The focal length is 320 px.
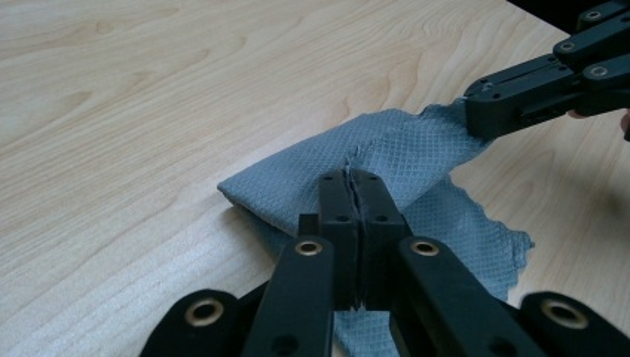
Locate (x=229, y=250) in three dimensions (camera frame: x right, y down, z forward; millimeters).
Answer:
(-41, 34, 154)

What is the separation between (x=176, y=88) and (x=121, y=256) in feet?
0.374

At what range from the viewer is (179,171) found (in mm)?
173

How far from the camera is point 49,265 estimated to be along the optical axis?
0.135 m

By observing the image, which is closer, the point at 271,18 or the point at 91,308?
the point at 91,308

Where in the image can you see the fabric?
(382, 145)

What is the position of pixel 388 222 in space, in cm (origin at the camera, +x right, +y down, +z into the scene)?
(1.8, 1.1, 7.9)

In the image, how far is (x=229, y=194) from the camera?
15.6 cm

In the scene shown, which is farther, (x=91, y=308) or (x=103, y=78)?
(x=103, y=78)

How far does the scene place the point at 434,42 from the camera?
30.9cm

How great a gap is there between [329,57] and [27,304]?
0.235m

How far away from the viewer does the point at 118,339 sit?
125 millimetres

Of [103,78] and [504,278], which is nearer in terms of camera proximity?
[504,278]

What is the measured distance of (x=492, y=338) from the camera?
4.6cm

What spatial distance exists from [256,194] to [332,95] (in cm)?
11.6

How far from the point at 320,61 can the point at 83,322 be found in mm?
218

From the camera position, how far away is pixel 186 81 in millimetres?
214

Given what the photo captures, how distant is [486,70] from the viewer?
29.7 centimetres
